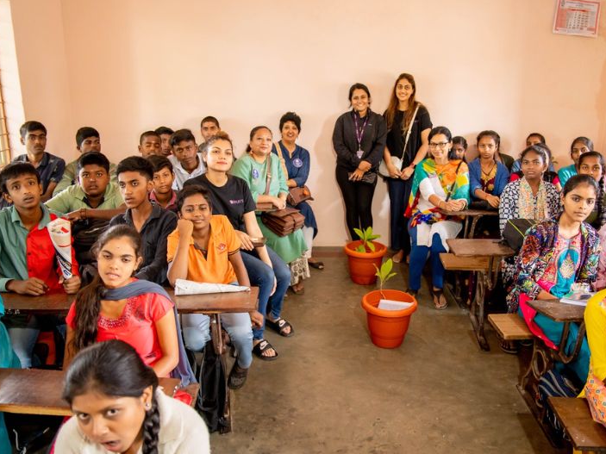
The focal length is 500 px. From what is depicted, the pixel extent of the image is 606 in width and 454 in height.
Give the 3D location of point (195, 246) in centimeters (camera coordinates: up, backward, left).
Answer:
(-12, -299, 62)

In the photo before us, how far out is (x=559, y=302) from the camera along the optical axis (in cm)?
268

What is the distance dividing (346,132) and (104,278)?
132 inches

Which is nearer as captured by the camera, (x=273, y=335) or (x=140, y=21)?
(x=273, y=335)

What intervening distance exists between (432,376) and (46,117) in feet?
13.8

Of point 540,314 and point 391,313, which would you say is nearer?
point 540,314

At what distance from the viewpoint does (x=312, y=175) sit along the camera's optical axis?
549cm

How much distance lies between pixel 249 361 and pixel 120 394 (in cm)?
182

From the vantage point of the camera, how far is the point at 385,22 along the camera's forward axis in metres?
4.99

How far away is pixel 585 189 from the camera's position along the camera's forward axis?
2.83 meters

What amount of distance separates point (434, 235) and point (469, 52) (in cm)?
205

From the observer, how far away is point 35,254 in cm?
284

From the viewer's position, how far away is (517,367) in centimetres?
335

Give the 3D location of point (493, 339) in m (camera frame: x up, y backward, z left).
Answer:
(-0.86, -3.74, -1.44)

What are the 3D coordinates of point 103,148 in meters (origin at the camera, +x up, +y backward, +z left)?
(0.82, -5.42, 2.07)

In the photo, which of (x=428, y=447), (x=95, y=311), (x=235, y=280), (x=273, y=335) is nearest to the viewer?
(x=95, y=311)

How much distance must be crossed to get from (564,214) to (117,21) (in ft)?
14.7

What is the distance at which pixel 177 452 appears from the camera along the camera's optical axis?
1.50m

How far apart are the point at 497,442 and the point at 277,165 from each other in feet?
8.95

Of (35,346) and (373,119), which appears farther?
(373,119)

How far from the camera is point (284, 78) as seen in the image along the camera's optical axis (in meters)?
5.18

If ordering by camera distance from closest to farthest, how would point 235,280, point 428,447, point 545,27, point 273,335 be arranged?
1. point 428,447
2. point 235,280
3. point 273,335
4. point 545,27

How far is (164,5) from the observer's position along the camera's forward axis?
5.06 m
